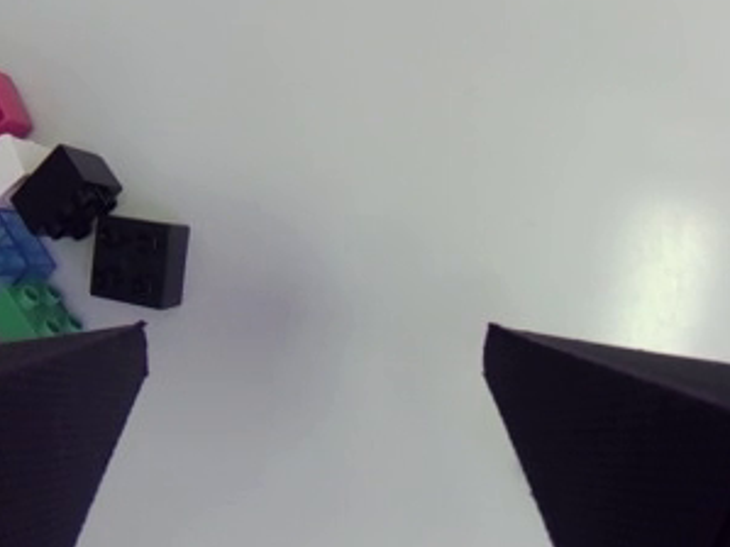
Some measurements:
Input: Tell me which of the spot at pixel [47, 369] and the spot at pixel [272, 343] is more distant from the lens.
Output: the spot at pixel [272, 343]
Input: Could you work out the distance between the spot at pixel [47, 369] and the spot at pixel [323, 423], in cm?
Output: 14.6 centimetres
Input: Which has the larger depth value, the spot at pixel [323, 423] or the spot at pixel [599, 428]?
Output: the spot at pixel [323, 423]
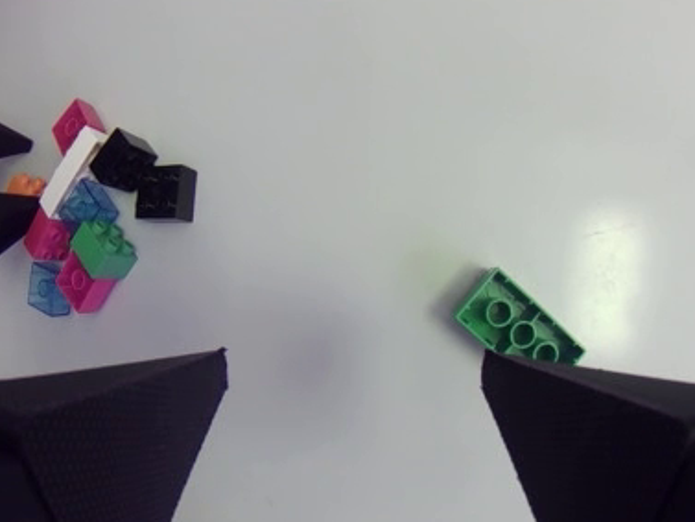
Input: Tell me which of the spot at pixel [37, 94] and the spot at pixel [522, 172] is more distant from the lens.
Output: the spot at pixel [37, 94]
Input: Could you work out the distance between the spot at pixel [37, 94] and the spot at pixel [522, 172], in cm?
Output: 38.7 centimetres
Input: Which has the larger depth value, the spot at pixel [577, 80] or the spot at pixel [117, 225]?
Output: the spot at pixel [117, 225]
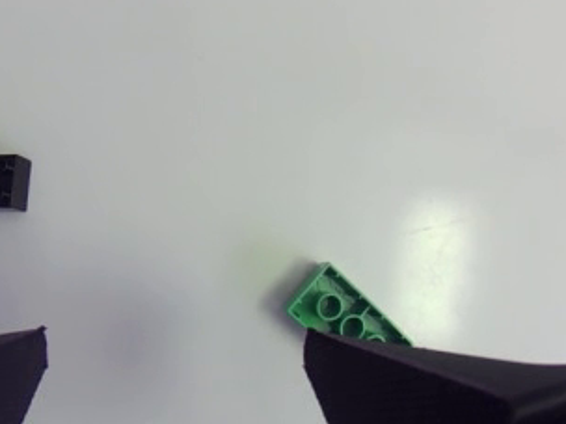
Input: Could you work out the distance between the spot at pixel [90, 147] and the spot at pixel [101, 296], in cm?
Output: 8.6 centimetres
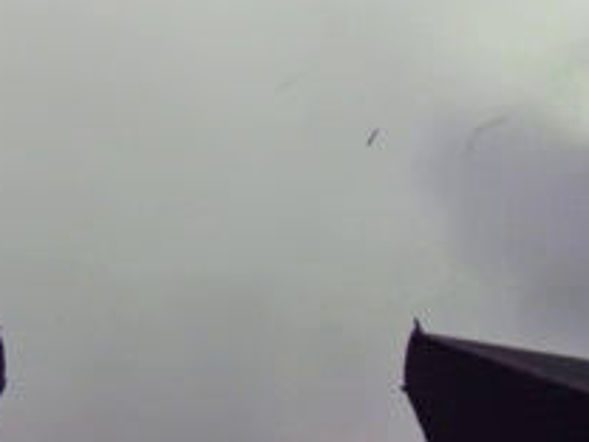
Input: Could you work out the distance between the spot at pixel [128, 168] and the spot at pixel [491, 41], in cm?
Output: 12.5 centimetres
